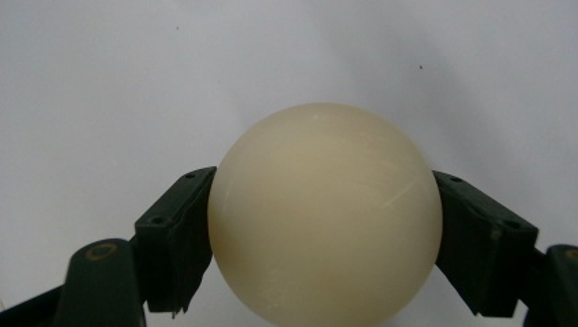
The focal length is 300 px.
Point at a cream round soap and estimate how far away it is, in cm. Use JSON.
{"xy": [326, 206], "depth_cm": 7.3}
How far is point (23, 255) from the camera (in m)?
0.168
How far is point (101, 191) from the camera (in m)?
0.167
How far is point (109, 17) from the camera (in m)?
0.178
